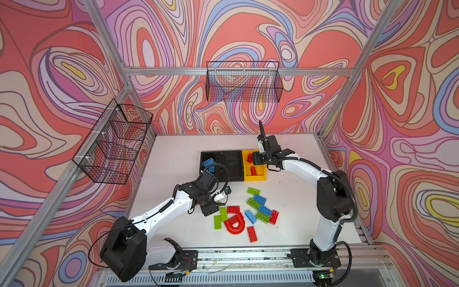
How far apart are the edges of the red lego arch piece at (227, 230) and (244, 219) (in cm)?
9.3
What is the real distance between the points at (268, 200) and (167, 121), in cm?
82.9
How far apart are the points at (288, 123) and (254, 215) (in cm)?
69.6
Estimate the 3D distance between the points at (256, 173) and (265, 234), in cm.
33.5
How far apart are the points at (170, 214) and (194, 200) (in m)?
0.095
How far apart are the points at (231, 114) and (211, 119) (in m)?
0.136
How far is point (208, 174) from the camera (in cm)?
67.5
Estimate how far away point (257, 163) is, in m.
0.860
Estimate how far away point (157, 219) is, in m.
0.467
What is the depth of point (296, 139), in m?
1.281
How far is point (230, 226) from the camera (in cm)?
82.6
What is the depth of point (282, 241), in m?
0.797
